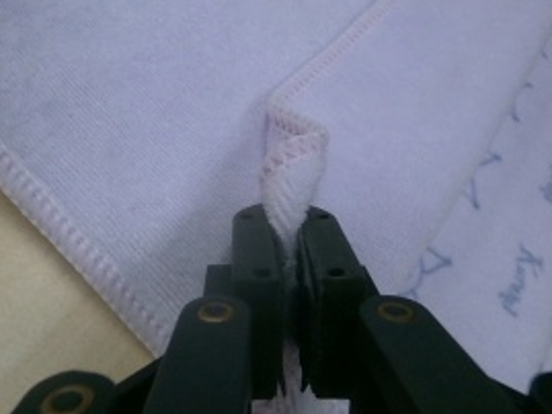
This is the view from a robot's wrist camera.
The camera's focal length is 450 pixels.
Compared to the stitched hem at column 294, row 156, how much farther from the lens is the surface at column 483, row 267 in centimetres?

5.3

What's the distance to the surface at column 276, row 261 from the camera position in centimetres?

8.4

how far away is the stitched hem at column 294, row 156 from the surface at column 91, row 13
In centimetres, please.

7.2

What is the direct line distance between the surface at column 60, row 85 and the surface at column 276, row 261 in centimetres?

7.4

